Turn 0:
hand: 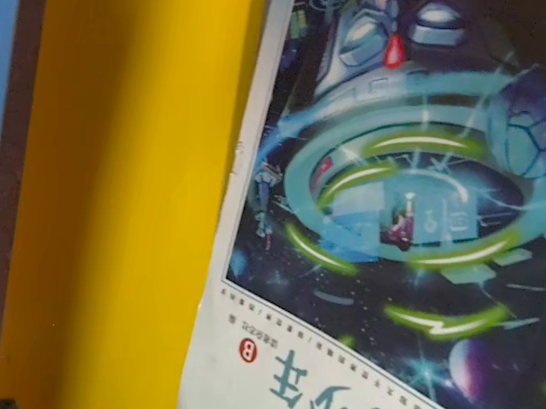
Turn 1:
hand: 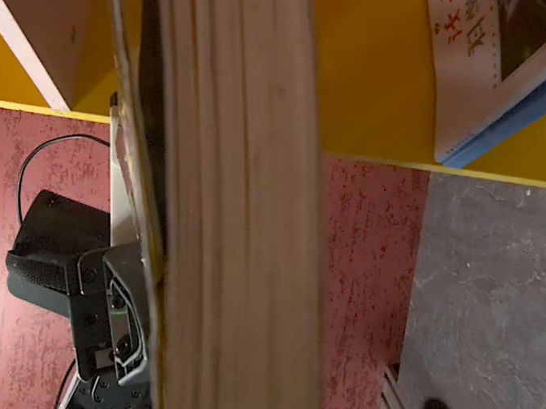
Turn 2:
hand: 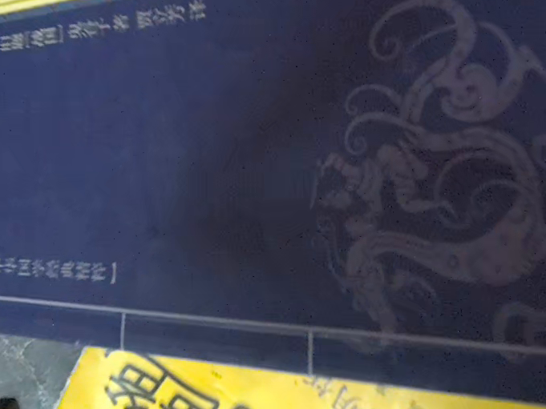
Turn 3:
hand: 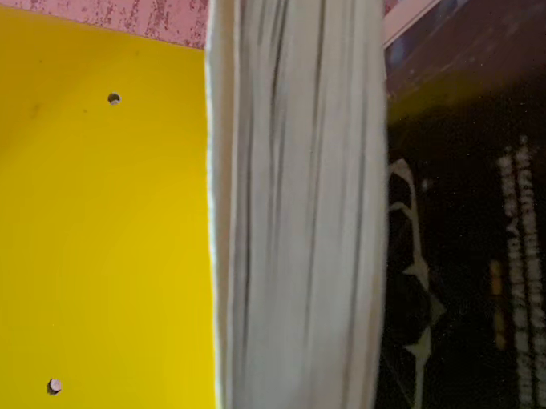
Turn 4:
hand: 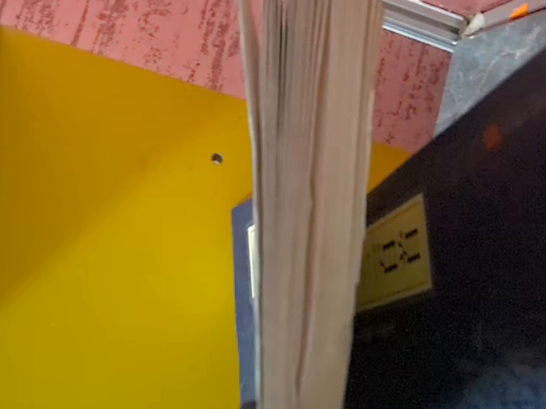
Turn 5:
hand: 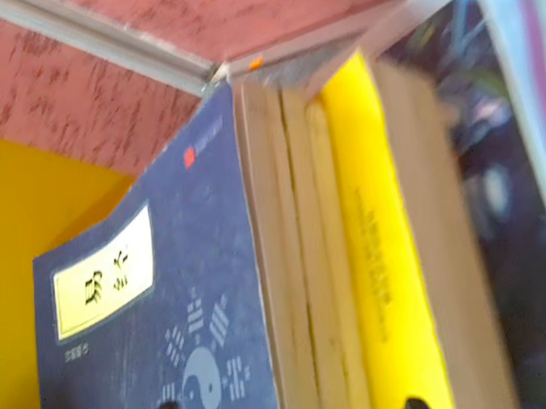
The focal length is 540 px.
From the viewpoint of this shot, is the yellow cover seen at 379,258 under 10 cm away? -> No.
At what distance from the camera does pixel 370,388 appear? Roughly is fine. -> 16 cm.
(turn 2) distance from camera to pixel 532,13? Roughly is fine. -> 10 cm.
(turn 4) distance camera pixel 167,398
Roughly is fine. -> 25 cm.
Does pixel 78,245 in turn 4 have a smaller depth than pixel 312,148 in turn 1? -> No.
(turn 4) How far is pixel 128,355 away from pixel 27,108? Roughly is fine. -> 12 cm.
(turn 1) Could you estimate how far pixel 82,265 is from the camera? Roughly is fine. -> 31 cm.
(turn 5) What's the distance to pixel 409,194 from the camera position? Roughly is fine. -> 17 cm.
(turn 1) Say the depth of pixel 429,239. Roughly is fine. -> 75 cm.
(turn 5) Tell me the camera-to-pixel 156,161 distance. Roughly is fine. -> 22 cm.
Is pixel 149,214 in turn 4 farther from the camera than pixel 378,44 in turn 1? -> No.
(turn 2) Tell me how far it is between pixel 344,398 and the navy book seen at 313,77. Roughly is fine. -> 7 cm.
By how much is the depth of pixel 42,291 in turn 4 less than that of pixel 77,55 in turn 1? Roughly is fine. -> 9 cm.
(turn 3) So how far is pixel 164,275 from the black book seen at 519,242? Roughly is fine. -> 19 cm.
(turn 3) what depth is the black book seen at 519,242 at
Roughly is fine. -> 12 cm.
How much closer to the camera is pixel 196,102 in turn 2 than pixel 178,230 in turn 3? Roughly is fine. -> 14 cm.
